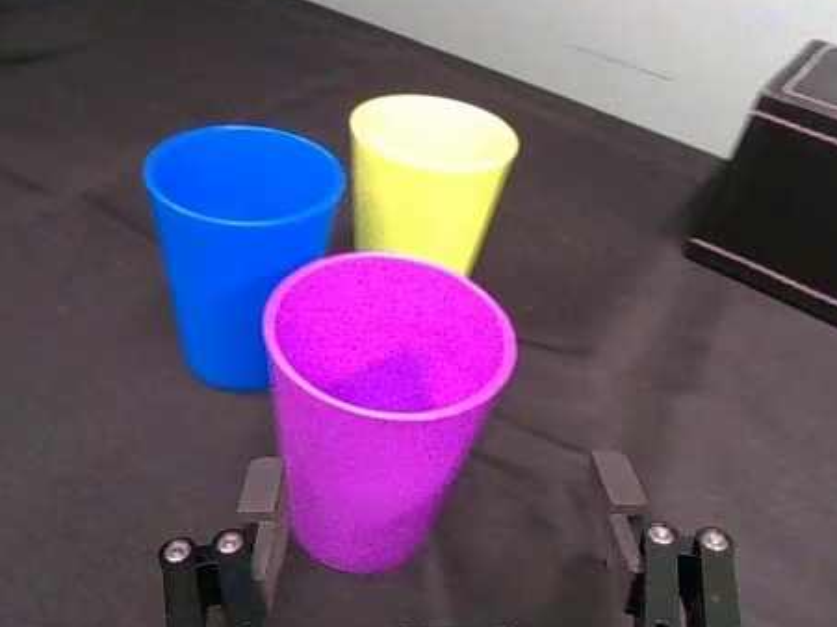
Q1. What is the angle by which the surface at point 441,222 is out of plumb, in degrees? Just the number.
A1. 6

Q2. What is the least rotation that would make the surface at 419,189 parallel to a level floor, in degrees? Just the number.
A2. 85

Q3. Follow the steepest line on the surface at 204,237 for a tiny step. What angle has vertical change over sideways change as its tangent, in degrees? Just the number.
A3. 84

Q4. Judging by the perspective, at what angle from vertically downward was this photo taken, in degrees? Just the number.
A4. 51

